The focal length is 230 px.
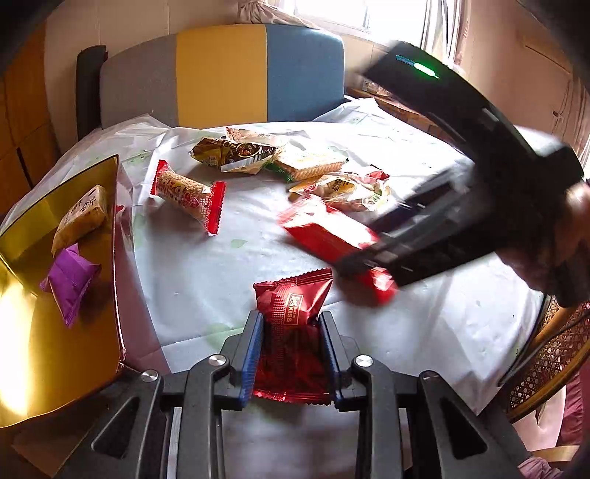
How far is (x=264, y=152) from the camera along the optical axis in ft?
0.789

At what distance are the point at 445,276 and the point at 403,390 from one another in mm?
161

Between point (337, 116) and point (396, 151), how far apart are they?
56.7 centimetres

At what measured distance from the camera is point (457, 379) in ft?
0.375

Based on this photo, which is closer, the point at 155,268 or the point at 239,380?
the point at 239,380

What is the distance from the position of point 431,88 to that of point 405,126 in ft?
2.480

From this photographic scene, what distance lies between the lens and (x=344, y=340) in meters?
0.091

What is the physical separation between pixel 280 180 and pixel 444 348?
0.237 metres

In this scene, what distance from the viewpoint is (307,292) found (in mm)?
119

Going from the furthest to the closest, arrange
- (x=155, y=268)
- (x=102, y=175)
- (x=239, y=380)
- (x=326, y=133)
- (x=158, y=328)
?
(x=326, y=133)
(x=102, y=175)
(x=155, y=268)
(x=158, y=328)
(x=239, y=380)

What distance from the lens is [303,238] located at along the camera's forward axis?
0.184 meters

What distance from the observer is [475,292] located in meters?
0.168

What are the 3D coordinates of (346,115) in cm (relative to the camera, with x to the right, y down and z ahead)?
(23.4, -59.0, 78.8)

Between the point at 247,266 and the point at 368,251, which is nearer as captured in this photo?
the point at 368,251

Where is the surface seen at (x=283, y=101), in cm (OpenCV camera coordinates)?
(-2.7, -65.6, 79.3)

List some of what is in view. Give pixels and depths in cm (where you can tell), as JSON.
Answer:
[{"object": "dark red wafer packet", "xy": [291, 332], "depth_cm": 10.8}, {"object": "gold box", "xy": [33, 350]}]

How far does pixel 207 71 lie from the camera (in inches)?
24.46

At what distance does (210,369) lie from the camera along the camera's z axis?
6.9 centimetres
